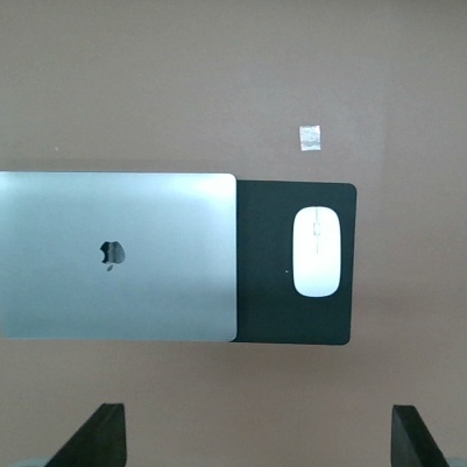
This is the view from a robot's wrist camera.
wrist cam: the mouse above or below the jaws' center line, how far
4.4 cm up
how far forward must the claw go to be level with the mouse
40.8 cm
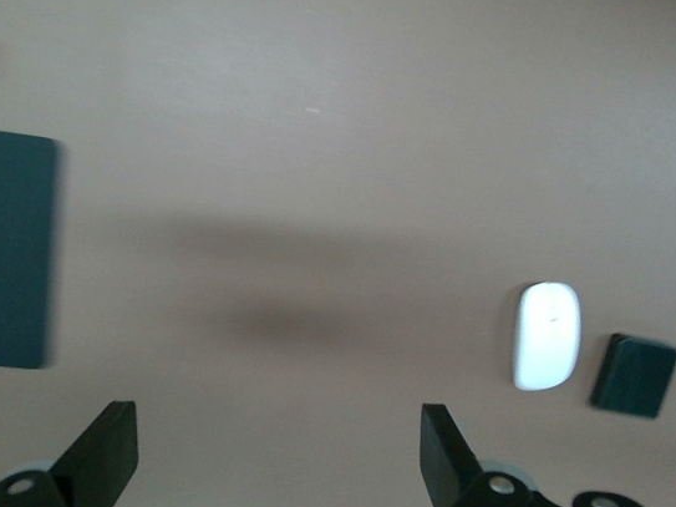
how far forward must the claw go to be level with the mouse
29.1 cm
